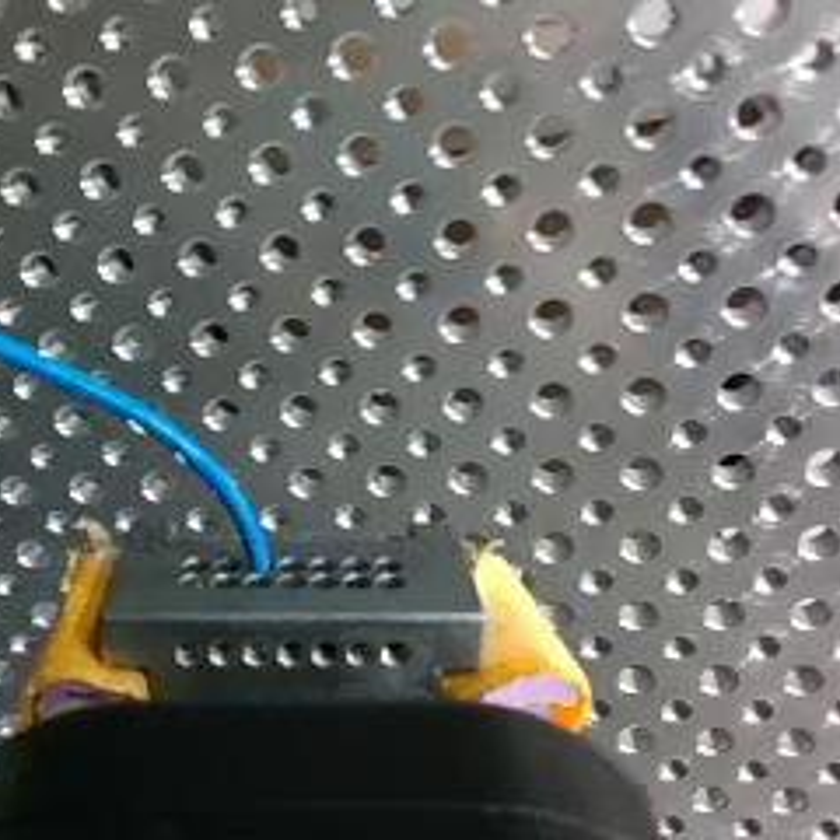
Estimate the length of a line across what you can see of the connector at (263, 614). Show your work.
True size ≈ 4.0 cm
Edge pixels: (103, 614), (481, 614)
Size in pixels = 481 - 103 = 378 px
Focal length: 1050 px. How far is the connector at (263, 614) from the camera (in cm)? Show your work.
Depth = focal length * true size / size in pixels = 1050 * 4.0 / 378 = 11.1 cm
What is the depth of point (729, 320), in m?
0.233
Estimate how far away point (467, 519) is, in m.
0.265
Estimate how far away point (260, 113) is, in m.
0.231
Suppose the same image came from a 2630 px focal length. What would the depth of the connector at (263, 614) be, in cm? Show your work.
Depth = focal length * true size / size in pixels = 2630 * 4.0 / 378 = 27.8 cm
